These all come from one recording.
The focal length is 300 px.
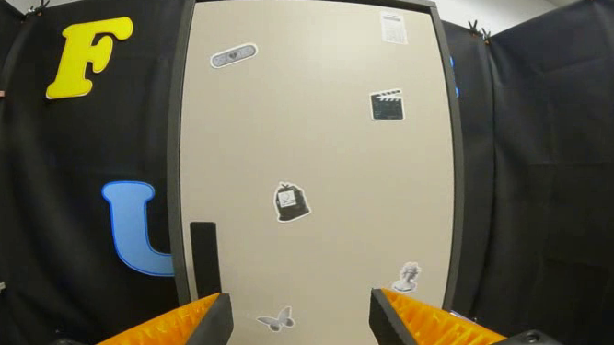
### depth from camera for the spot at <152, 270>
0.694 m

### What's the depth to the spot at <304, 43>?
0.348 m

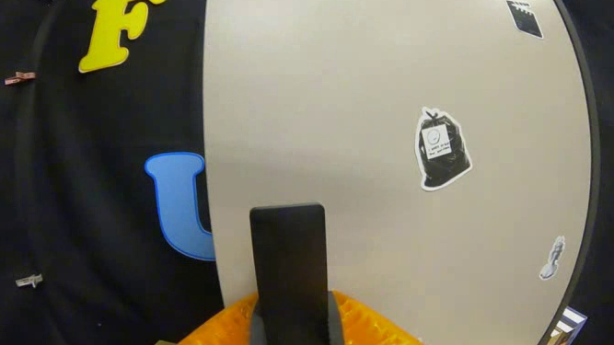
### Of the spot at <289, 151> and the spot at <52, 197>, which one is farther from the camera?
the spot at <52, 197>

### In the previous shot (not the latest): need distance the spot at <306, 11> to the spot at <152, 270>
0.767 m

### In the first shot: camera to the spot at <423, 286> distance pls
0.355 m

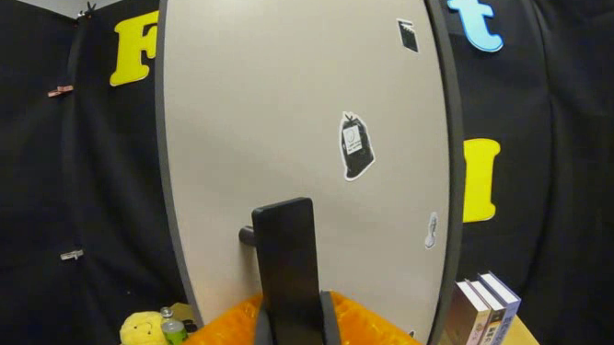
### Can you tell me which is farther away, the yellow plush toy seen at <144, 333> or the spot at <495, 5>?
the spot at <495, 5>

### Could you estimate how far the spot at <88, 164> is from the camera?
0.822 m

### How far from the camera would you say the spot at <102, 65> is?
0.811 m

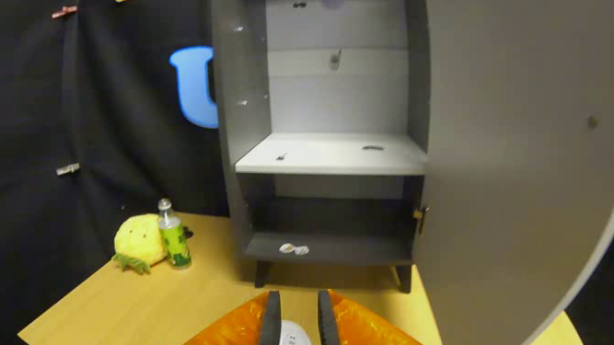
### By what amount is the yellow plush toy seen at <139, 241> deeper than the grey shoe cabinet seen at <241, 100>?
0.108 m

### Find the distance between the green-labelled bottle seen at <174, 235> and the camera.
0.637 m

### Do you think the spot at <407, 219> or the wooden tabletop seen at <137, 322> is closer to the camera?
the wooden tabletop seen at <137, 322>

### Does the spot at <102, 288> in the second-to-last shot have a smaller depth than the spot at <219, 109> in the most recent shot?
no

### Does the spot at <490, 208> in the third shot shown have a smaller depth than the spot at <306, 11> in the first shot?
no

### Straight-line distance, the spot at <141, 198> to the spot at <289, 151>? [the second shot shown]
0.627 m

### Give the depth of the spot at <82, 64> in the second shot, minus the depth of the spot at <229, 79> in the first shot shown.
0.267 m

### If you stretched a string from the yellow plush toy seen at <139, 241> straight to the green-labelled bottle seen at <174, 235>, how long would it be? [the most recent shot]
0.107 m

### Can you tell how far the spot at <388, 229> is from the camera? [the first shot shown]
0.351 m

